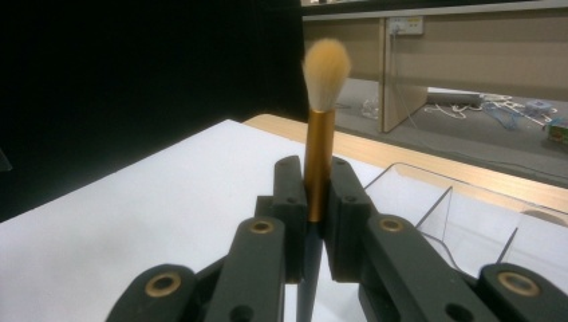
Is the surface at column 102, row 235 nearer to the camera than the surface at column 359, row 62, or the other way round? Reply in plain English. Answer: That's the surface at column 102, row 235.
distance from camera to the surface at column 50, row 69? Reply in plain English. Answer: Approximately 0.802m.
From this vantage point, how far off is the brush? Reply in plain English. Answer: 0.085m, roughly.
